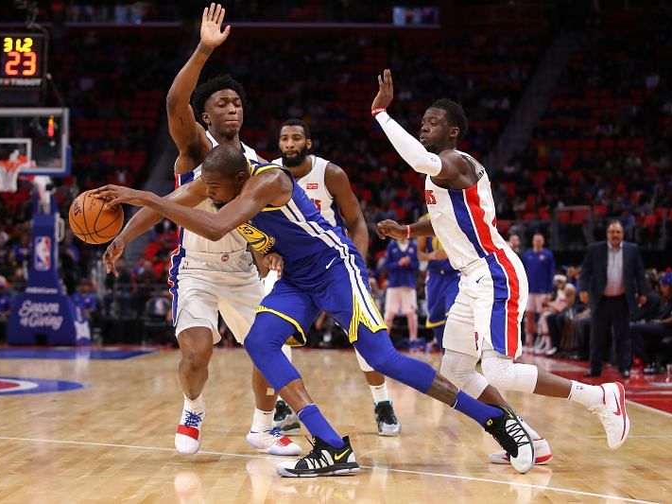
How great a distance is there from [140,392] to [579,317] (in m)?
6.89

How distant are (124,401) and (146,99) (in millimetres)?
19939

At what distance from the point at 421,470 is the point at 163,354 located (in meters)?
10.1

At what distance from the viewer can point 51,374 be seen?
35.2ft

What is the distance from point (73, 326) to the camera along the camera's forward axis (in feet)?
52.0

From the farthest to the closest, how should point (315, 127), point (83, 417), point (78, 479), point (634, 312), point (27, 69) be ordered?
point (315, 127) > point (27, 69) > point (634, 312) > point (83, 417) > point (78, 479)

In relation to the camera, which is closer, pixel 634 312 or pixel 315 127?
pixel 634 312

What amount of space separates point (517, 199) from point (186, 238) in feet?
52.9

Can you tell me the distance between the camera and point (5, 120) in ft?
50.7

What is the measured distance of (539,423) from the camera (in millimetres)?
6895

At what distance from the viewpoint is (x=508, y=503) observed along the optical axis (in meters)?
4.05

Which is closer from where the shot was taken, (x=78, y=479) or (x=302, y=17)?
(x=78, y=479)

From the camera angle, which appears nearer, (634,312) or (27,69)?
(634,312)

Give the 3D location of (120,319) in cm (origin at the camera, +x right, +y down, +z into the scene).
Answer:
(-375, 117, 1697)

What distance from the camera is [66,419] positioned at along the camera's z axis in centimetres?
691

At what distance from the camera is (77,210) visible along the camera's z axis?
15.4ft

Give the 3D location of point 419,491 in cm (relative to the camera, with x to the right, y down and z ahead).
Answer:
(37, 106, 432)

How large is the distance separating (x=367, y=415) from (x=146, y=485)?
307cm

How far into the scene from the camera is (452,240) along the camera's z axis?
17.8 feet

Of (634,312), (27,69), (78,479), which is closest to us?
(78,479)

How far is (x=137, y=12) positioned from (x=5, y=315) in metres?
13.9

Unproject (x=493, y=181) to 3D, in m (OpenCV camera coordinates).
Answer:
(3.66, -1.64, 22.53)

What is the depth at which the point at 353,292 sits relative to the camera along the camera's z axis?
4937 millimetres
